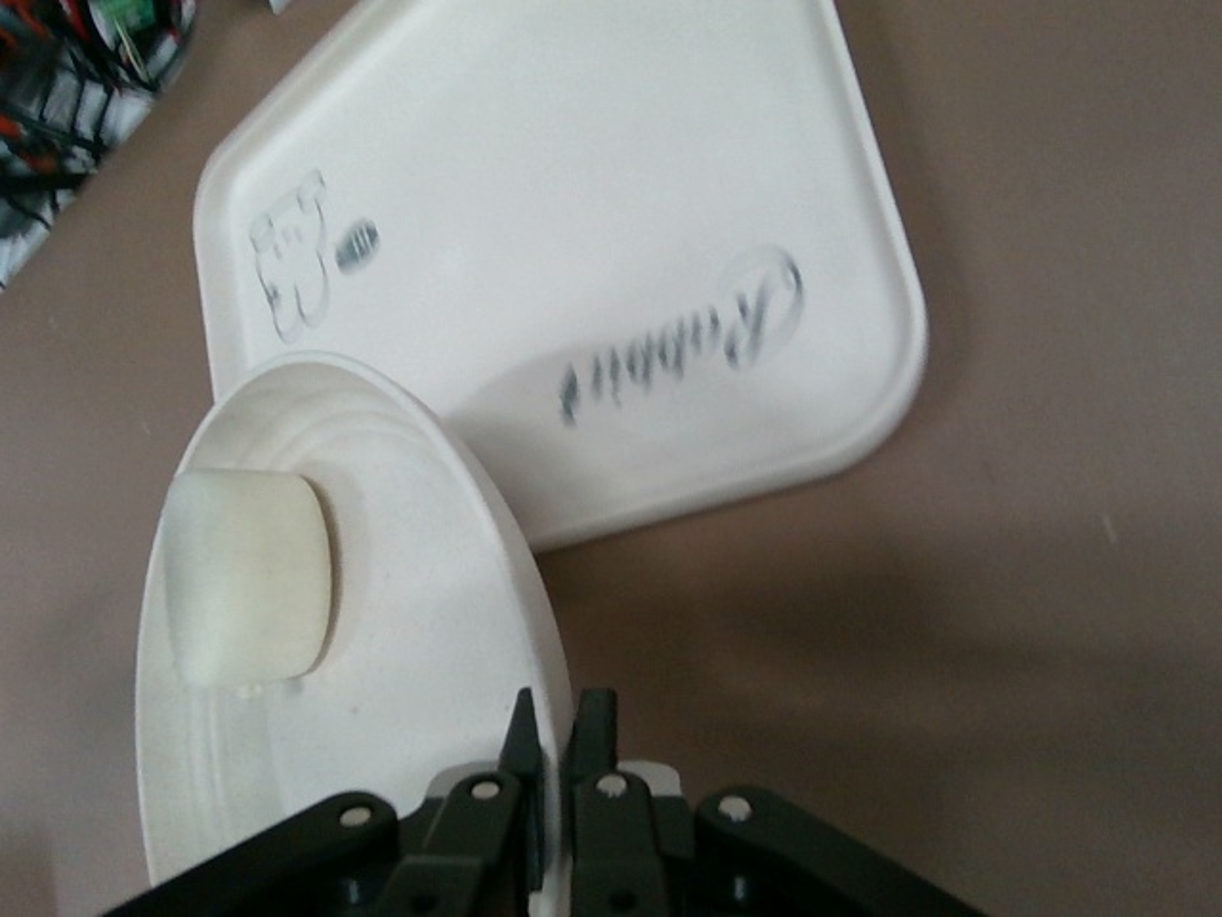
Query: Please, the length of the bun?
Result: 67 millimeters
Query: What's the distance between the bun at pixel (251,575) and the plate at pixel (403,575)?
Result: 46 millimeters
